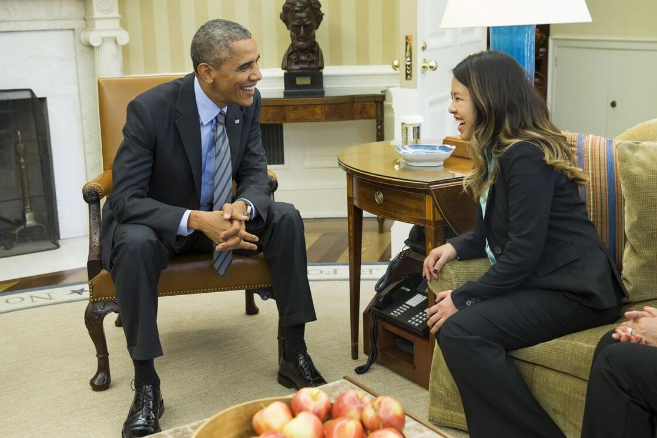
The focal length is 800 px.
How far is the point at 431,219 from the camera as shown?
2327 millimetres

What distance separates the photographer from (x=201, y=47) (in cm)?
242

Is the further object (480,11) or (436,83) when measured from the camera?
(436,83)

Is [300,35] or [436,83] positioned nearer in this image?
[436,83]

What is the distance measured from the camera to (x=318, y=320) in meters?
3.18

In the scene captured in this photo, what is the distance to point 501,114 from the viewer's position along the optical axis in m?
2.00

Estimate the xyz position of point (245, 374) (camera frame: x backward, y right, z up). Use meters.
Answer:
(-2.70, -0.28, -0.53)

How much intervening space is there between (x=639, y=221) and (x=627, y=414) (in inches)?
23.2

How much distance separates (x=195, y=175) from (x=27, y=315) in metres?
1.28

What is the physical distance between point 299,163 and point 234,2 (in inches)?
39.9

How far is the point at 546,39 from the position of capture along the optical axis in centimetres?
636

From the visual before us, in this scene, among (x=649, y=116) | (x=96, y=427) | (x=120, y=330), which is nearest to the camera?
(x=96, y=427)

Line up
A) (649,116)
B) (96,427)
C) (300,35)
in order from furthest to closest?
(649,116) > (300,35) > (96,427)

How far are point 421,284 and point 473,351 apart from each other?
728 millimetres

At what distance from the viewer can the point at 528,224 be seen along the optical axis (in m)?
1.94

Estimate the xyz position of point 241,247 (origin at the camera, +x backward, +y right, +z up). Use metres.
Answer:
(-2.41, -0.26, -0.09)

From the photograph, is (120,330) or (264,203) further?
(120,330)

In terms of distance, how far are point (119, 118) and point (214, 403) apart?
3.61ft

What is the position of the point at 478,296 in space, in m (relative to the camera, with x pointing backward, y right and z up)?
(-2.06, 0.39, -0.20)

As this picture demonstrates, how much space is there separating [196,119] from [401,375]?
1069 mm

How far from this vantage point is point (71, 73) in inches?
176

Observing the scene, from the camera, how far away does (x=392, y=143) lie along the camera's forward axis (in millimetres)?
2969

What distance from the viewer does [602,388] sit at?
1.69m
